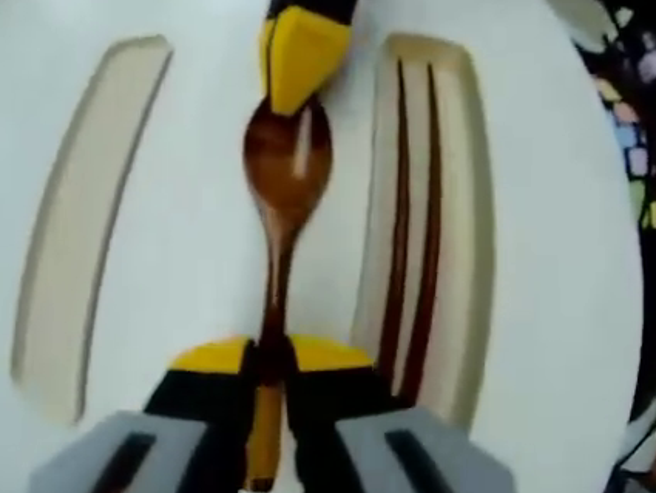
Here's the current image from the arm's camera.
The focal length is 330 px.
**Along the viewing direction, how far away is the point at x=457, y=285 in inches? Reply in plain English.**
In camera coordinates, the point at x=457, y=285 has a depth of 5.3 in.

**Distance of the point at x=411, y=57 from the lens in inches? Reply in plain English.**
The depth of the point at x=411, y=57 is 6.1 in.

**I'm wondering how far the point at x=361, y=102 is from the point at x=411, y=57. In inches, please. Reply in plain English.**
Going straight from the point at x=411, y=57 to the point at x=361, y=102 covers 1.7 in.

